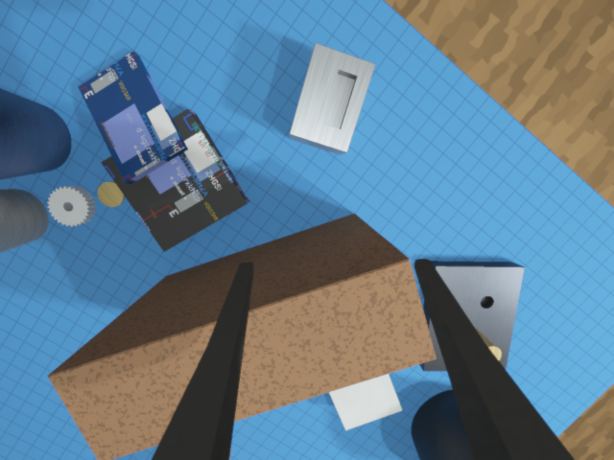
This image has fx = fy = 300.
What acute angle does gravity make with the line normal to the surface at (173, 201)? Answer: 0 deg
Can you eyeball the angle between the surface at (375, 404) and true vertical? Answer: 90 deg
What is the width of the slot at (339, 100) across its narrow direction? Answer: 0.6 inches
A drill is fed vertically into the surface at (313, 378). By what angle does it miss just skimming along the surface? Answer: 90 deg
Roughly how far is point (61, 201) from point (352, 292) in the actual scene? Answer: 10.8 inches
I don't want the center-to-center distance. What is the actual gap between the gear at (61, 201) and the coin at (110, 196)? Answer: 0.2 inches
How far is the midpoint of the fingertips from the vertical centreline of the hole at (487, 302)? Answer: 7.6 inches
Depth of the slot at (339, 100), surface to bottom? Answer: 0.4 inches
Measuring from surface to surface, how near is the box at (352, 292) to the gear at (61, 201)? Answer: 3.3 inches
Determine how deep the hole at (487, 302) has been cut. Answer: 0.4 inches
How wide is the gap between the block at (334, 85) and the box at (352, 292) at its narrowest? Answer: 2.2 inches
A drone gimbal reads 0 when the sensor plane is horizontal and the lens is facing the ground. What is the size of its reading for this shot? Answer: 12 deg
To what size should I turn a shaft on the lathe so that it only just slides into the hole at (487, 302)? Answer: 0.5 inches
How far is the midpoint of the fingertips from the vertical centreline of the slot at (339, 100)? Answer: 3.4 inches
